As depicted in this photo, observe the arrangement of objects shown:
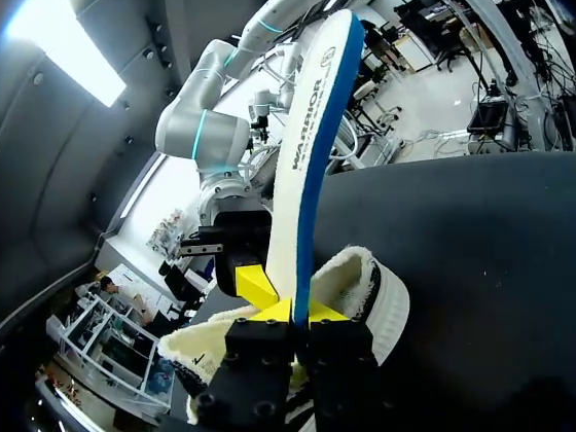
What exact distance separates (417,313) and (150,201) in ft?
15.981

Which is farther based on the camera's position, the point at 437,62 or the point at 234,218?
the point at 437,62

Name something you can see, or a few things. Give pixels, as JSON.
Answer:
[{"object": "insole", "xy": [314, 154]}]

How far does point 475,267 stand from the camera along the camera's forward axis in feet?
0.339

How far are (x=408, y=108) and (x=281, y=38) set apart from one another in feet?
13.173

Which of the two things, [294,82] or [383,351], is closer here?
[383,351]

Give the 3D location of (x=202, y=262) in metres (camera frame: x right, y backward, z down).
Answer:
(-1.701, -3.993, 0.909)

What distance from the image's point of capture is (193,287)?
2.963 m

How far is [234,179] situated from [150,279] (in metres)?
4.523

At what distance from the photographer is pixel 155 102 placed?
3.284m

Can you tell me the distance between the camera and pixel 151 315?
2956 mm

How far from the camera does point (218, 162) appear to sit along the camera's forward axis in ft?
1.130

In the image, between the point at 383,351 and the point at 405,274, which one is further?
the point at 405,274

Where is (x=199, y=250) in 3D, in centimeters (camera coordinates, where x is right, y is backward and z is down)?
(-8.8, -20.0, 3.3)

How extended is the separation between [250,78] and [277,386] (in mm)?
5275

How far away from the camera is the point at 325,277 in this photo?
0.554 ft

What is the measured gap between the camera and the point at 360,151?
1.609 m

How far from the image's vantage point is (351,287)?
16.5 centimetres
